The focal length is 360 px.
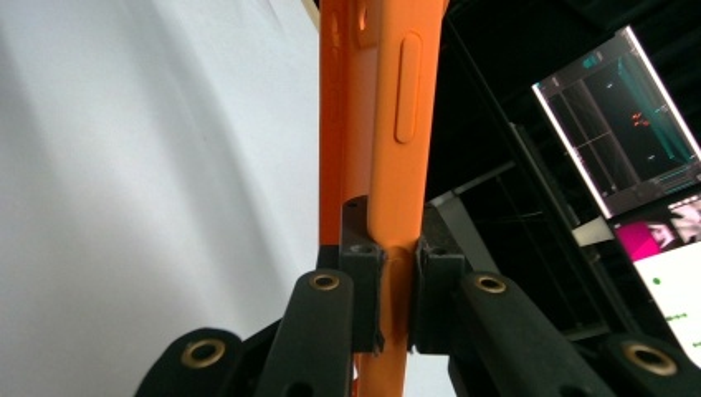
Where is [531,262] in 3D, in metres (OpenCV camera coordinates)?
(0.768, 0.272, 1.521)

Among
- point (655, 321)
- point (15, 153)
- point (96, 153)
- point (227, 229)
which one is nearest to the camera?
point (15, 153)

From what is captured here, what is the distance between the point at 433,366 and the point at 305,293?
0.284m

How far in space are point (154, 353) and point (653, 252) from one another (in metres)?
1.512

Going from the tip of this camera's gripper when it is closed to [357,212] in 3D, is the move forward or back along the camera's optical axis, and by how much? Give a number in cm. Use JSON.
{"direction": "back", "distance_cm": 2.2}

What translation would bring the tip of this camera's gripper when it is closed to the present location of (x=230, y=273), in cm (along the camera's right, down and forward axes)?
(-7.4, 3.4, 8.1)

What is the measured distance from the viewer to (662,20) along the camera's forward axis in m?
1.217

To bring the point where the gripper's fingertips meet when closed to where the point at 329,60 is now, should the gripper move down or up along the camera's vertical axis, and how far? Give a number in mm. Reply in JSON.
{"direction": "up", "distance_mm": 50}

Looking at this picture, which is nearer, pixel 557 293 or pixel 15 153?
pixel 15 153

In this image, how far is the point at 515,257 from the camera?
1552mm

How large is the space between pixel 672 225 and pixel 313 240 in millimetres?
1388

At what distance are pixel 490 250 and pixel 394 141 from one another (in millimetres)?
1665

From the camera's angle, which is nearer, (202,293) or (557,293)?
(202,293)

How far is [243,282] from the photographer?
0.649ft

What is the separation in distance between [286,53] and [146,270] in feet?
0.860

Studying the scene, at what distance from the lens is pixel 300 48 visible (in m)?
0.380

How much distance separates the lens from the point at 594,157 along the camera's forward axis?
47.46 inches

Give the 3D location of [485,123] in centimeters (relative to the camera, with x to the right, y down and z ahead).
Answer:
(49.7, -27.8, 132.6)

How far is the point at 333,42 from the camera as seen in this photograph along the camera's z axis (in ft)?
0.359

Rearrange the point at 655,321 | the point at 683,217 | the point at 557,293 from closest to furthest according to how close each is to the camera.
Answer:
the point at 683,217 < the point at 655,321 < the point at 557,293

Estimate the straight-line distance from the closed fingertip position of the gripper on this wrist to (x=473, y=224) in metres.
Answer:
1.599

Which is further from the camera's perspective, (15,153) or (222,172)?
(222,172)

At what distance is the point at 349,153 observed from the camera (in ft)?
0.385

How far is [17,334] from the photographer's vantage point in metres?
0.120

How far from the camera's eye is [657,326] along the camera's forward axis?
48.46 inches

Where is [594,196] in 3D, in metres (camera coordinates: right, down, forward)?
(0.845, -0.008, 1.237)

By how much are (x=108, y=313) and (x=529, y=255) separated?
1.634 meters
